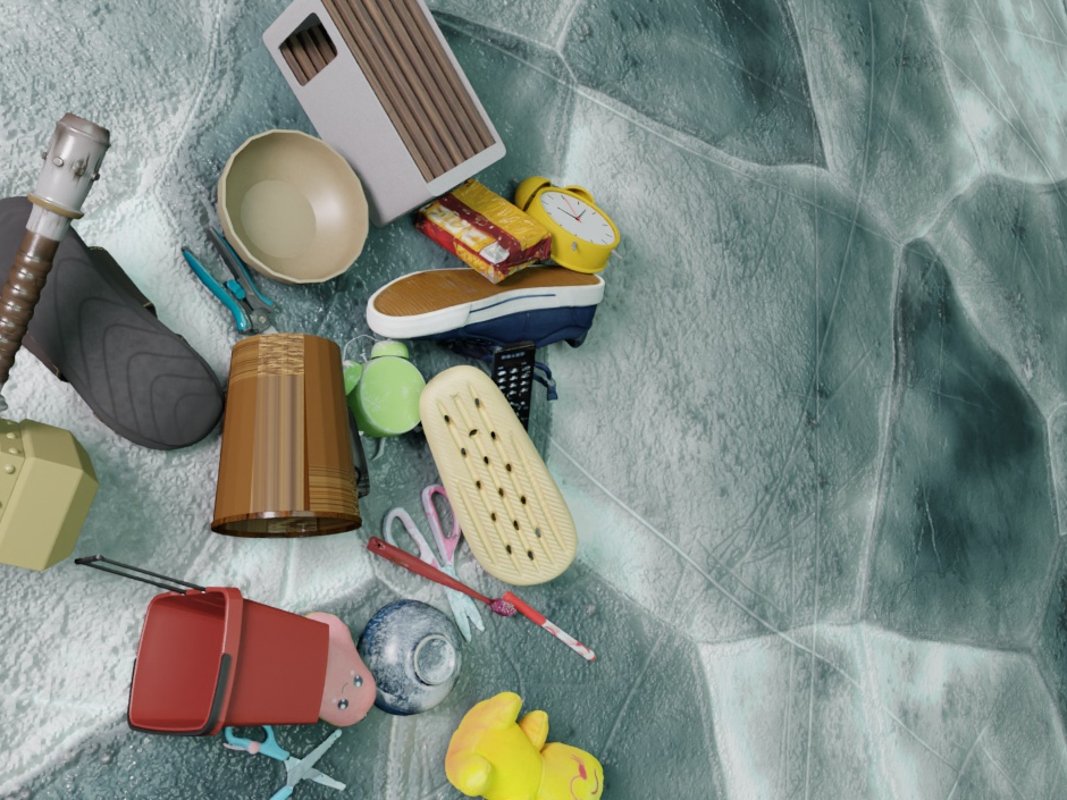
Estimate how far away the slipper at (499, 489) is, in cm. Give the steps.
Edge pixels: (442, 370), (547, 582)
Actual size across the line of sight ≈ 24.9 cm
Size in the image = √((547 − 442)² + (582 − 370)²) = 237 px
Focal length ≈ 1040 px
Depth = focal length × actual size ÷ size in the image = 1040 × 24.9 ÷ 237 = 109.3 cm
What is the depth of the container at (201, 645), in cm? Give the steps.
Edge pixels: (76, 563), (324, 624)
Actual size across the line of sight ≈ 20.9 cm
Size in the image = √((324 − 76)² + (624 − 563)²) = 255 px
Depth = focal length × actual size ÷ size in the image = 1040 × 20.9 ÷ 255 = 85.2 cm
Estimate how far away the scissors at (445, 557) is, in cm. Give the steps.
Edge pixels: (390, 509), (472, 639)
Actual size across the line of sight ≈ 16.0 cm
Size in the image = √((472 − 390)² + (639 − 509)²) = 154 px
Depth = focal length × actual size ÷ size in the image = 1040 × 16.0 ÷ 154 = 108.1 cm
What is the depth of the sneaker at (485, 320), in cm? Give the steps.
Edge pixels: (365, 313), (597, 307)
Actual size across the line of sight ≈ 25.2 cm
Size in the image = √((597 − 365)² + (313 − 307)²) = 232 px
Depth = focal length × actual size ÷ size in the image = 1040 × 25.2 ÷ 232 = 113.0 cm
